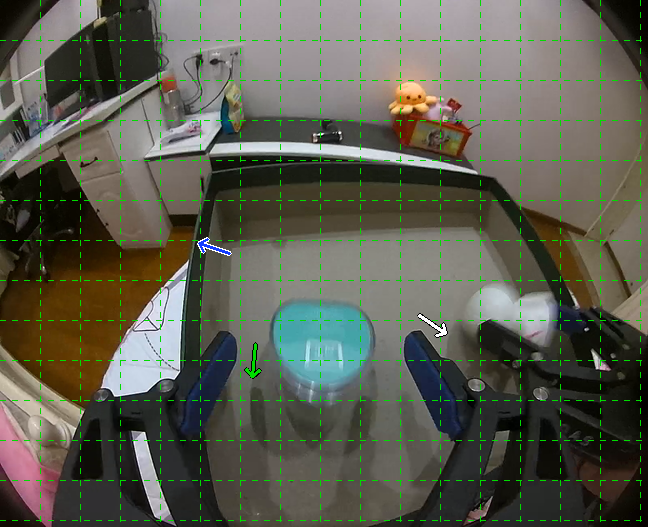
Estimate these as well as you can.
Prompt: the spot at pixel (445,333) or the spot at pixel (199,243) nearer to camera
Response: The spot at pixel (445,333) and the spot at pixel (199,243) differ in depth, and the closer of them is the spot at pixel (199,243).

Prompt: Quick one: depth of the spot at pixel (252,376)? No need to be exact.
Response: The spot at pixel (252,376) sits 140 mm from the camera.

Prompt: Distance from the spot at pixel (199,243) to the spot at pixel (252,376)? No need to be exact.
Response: The vector from the spot at pixel (252,376) to the spot at pixel (199,243) has a length of 86 mm.

